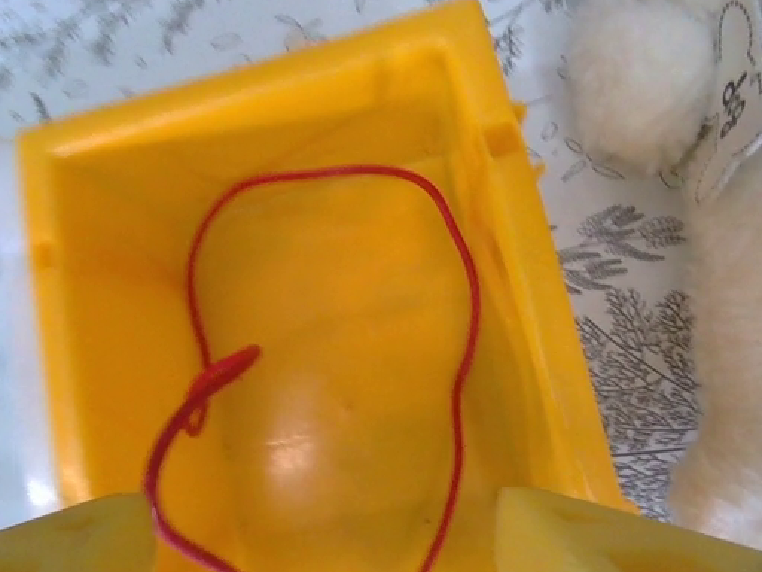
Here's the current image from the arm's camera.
If the gripper swept sideways toward the white plush toy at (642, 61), which of its sides, right or left, would the gripper reach last, as seen from the camera?
[A] left
[B] right
-> B
If the right side of the image is trimmed away right up to the gripper, is the white plush toy removed?
[A] yes
[B] no
-> A
